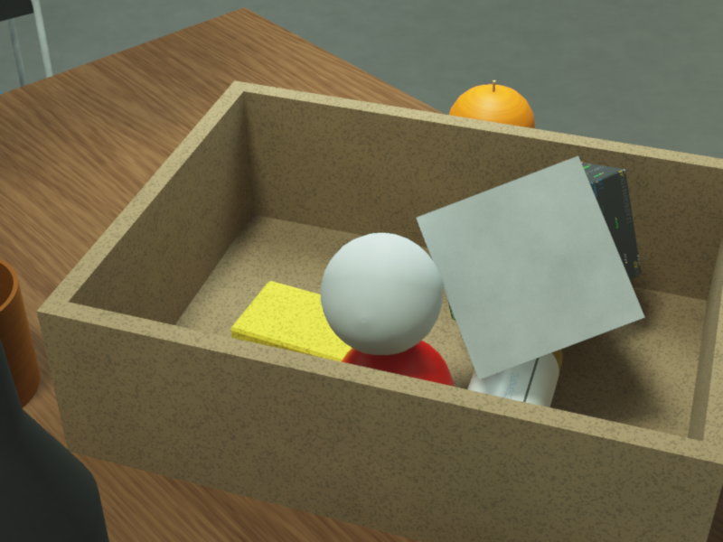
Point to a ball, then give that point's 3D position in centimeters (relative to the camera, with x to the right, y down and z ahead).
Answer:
(381, 294), at (1.2, 1.3, 66.7)

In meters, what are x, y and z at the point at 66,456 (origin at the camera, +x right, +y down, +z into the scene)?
(-0.121, 0.076, 0.475)

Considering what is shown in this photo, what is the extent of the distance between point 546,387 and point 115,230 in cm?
29.8

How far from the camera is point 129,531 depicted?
70.8cm

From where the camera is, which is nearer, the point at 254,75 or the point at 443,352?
the point at 443,352

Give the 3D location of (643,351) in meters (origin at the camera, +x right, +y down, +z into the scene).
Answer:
(0.204, 0.058, 0.834)

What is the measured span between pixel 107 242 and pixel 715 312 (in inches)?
15.37

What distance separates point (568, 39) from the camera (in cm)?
259.4

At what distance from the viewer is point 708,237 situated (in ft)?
2.78

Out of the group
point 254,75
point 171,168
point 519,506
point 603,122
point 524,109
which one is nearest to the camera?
point 519,506

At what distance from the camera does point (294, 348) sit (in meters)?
0.80

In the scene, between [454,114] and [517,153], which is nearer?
[517,153]

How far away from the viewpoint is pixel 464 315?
0.71 meters

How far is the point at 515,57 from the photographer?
2525 millimetres

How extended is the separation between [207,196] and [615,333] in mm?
321

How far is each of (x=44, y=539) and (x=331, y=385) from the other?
0.734 feet

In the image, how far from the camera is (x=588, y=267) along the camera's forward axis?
0.70 metres

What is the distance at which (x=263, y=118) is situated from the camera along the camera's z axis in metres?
0.91
